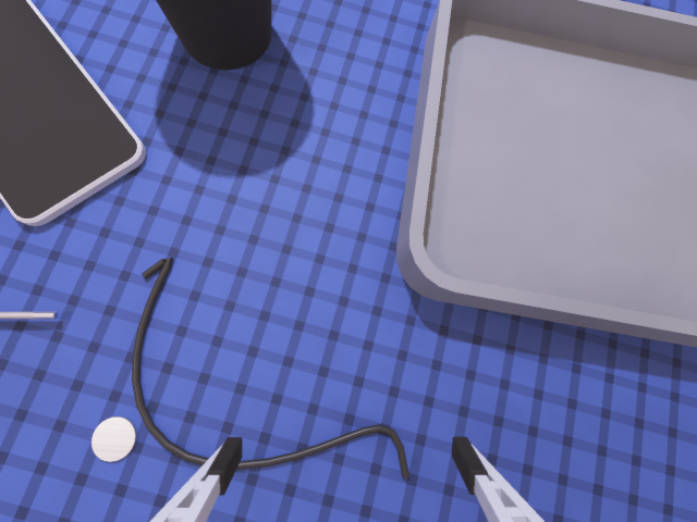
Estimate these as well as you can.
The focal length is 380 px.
Q1. Determine if the coin seen at <113, 438> is positioned left of the end effector.
Options: No | Yes
A1. Yes

Q2. Determine if the phone seen at <53, 122> is positioned left of the end effector.
Options: Yes | No
A2. Yes

Q3. Determine if the spot at pixel <137, 28> is positioned left of the end effector.
Options: Yes | No
A3. Yes

Q4. Determine if the tray seen at <557, 165> is positioned left of the end effector.
Options: Yes | No
A4. No

Q5. Determine if the spot at pixel <608, 328> is positioned left of the end effector.
Options: Yes | No
A5. No

